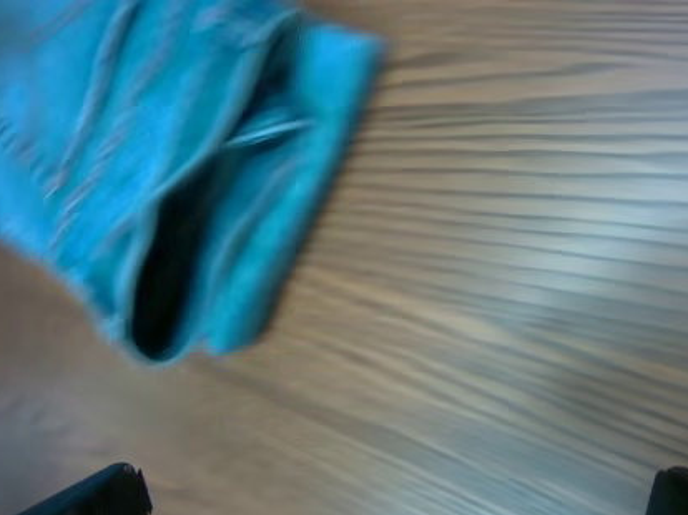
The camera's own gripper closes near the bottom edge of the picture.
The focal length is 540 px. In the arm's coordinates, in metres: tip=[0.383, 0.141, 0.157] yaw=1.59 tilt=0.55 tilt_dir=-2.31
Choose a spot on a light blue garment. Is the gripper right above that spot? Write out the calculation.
Light blue garment: at (145, 122)
Going straight down, the gripper lands at: (547, 354)
Error right in the image ≈ -0.199 m
Error up in the image ≈ 0.114 m
Image right, in the arm's axes = (cos(yaw), sin(yaw)) = (cos(1.59), sin(1.59)) = (-0.019, 1.000)
Image up, in the arm's axes = (-sin(yaw), cos(yaw)) = (-1.000, -0.019)
Move = error right × image right + error up × image up = -0.199 × (-0.019, 1.000) + 0.114 × (-1.000, -0.019) = (-0.110, -0.201) m
Goal = tip + move = (0.383, 0.141) + (-0.110, -0.201) = (0.273, -0.060) m
Distance to move = √((-0.110)² + (-0.201)²) = 0.229 m
Lined up (within 0.02 m)? 0.229 ≥ 0.02, so no
